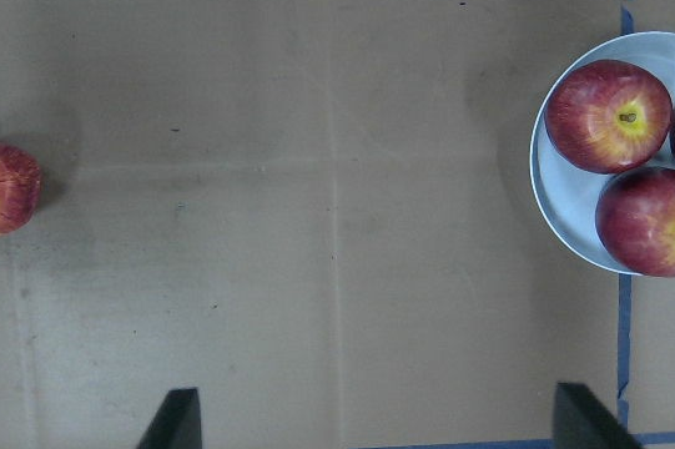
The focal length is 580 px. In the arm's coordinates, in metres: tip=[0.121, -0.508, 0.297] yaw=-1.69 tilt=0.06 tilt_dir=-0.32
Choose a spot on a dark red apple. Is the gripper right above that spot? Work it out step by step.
Dark red apple: at (659, 218)
Going straight down, the gripper lands at: (343, 252)
Offset right in the picture ≈ 0.211 m
Offset up in the picture ≈ 0.028 m
Picture right, in the arm's axes = (cos(yaw), sin(yaw)) = (cos(-1.69), sin(-1.69)) = (-0.119, -0.993)
Picture up, in the arm's axes = (-sin(yaw), cos(yaw)) = (0.993, -0.119)
Move = offset right × picture right + offset up × picture up = 0.211 × (-0.119, -0.993) + 0.028 × (0.993, -0.119) = (0.003, -0.213) m
Target = tip + move = (0.121, -0.508) + (0.003, -0.213) = (0.124, -0.721) m
Length of the move = √(0.003² + (-0.213)²) = 0.213 m
Lined up (within 0.02 m)? 0.213 ≥ 0.02, so no
